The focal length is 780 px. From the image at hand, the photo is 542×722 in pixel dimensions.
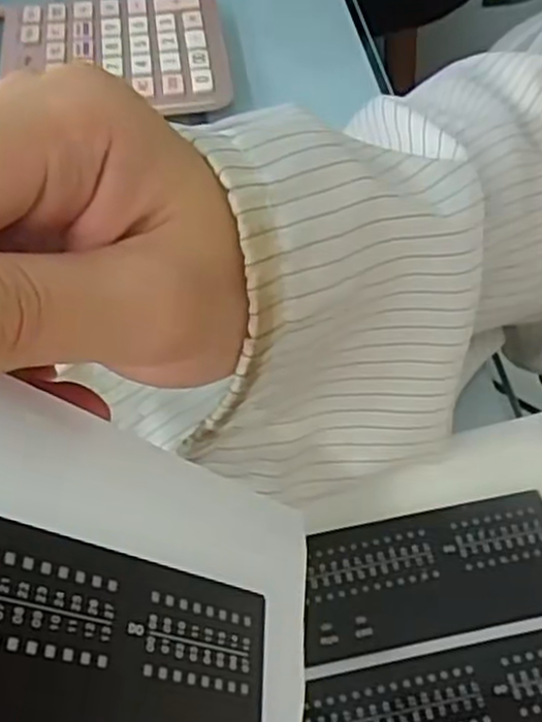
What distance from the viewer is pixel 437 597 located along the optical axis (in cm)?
23.3

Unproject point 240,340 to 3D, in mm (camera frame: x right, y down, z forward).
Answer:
(-7, -4, 167)

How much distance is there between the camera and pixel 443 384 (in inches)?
9.39

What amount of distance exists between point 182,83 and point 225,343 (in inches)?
10.73

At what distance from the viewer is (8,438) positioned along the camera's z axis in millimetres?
138

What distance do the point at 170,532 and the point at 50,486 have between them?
0.028 meters

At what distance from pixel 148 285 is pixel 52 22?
351mm

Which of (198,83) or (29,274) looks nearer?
(29,274)

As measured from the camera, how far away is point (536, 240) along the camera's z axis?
0.272m

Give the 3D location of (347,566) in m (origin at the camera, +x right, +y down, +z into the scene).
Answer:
(0.022, 0.060, 0.238)

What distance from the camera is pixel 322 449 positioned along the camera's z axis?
22.4cm

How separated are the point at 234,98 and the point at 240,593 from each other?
11.66 inches

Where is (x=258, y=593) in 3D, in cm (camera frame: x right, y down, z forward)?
(-0.3, 4.9, 17.0)

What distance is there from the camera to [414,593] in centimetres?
23.4

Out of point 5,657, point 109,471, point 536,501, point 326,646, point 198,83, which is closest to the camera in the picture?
point 5,657

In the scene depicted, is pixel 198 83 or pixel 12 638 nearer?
pixel 12 638

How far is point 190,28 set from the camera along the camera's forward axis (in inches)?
16.63

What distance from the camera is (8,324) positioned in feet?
0.418

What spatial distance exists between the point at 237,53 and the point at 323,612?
32.0 centimetres

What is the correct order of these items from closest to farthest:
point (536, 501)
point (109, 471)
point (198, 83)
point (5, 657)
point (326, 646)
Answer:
point (5, 657) → point (109, 471) → point (326, 646) → point (536, 501) → point (198, 83)

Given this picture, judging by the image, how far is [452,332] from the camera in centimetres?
23.0

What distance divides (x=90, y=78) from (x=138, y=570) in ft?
0.308

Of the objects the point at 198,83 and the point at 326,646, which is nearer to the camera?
the point at 326,646
